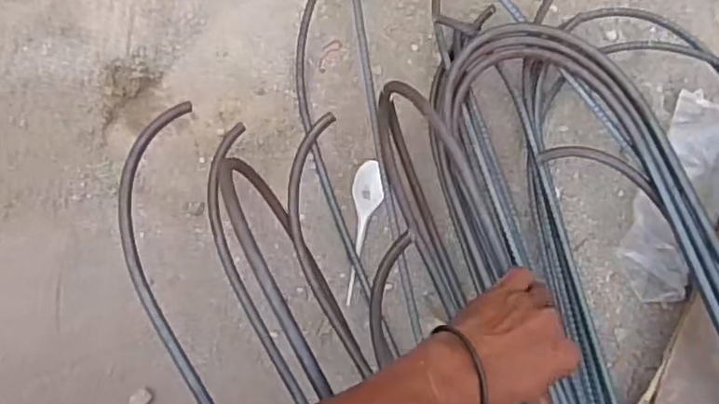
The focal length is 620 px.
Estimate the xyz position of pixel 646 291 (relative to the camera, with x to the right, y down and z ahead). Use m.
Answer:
(0.299, 0.093, 0.648)

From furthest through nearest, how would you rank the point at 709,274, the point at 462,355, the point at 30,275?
the point at 30,275
the point at 709,274
the point at 462,355

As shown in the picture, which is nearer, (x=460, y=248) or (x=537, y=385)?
(x=537, y=385)

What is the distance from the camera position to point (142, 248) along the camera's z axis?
25.38 inches

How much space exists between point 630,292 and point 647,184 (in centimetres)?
12.4

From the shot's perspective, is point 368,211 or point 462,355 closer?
point 462,355

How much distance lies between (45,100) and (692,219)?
673mm

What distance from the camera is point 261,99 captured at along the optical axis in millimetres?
681

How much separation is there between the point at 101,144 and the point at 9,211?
0.116 m

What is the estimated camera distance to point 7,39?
71.6 cm

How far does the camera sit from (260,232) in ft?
2.117

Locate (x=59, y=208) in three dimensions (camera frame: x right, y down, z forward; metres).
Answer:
(-0.315, 0.006, 0.654)

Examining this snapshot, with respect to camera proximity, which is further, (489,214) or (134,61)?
(134,61)

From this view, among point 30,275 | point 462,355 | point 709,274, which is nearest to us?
point 462,355

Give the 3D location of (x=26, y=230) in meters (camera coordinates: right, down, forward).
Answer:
(-0.346, 0.030, 0.647)

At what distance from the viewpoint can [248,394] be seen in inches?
24.34

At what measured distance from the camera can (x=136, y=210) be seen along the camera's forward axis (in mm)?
649

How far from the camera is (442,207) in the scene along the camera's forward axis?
0.625 m

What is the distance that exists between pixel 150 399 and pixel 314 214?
0.243 meters

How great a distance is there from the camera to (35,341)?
0.619 metres

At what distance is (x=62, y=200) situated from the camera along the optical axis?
65.7 cm

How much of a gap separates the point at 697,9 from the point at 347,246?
0.467m

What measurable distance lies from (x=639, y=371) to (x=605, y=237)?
0.457 feet
